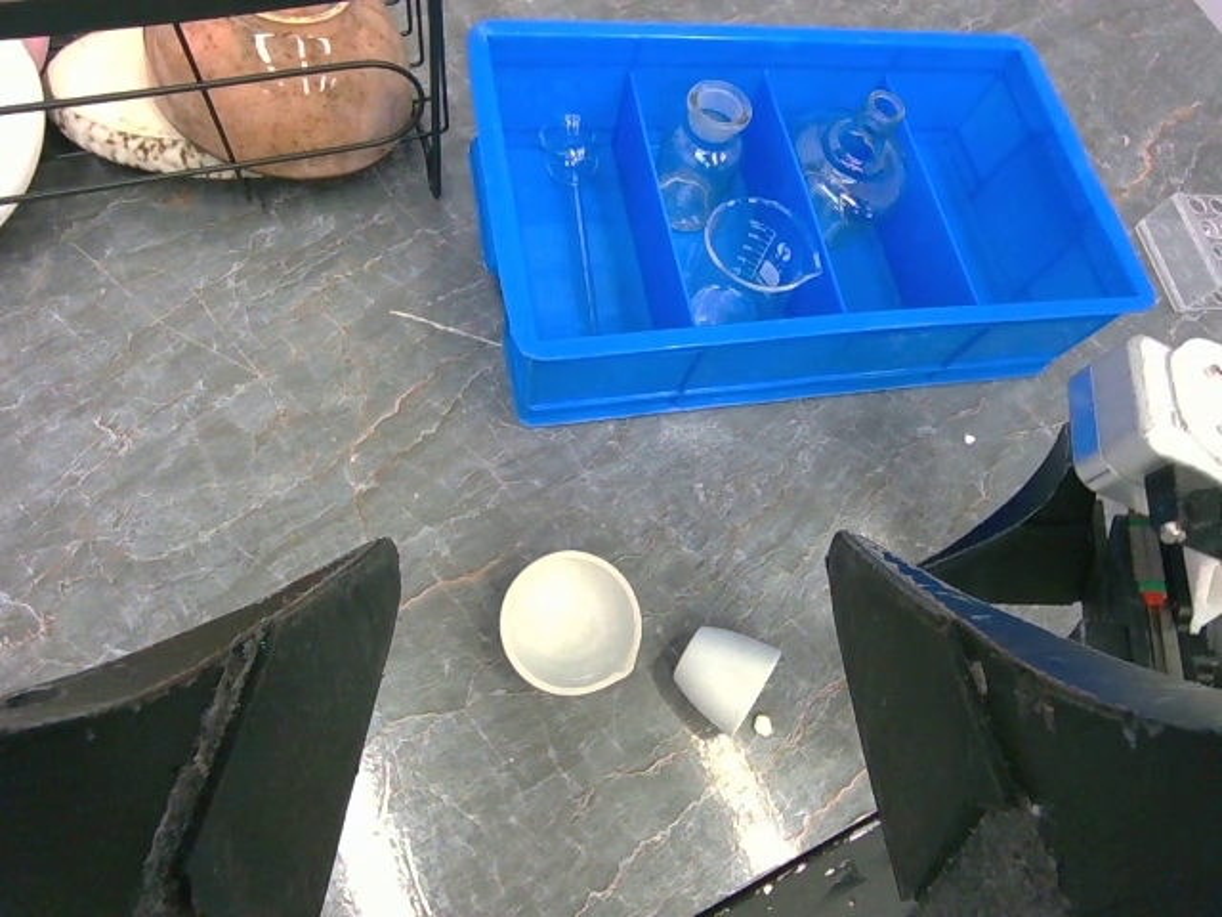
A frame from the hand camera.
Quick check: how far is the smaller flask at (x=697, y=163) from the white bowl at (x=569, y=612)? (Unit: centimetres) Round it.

It's about 25 centimetres.

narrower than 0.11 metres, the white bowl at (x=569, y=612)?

yes

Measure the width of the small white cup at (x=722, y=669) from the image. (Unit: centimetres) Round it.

roughly 4 centimetres

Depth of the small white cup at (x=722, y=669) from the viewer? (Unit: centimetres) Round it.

It's 33 centimetres away.

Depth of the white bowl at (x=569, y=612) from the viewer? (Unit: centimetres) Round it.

About 35 centimetres from the camera.

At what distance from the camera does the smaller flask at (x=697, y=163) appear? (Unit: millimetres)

Roughly 410 millimetres from the viewpoint.

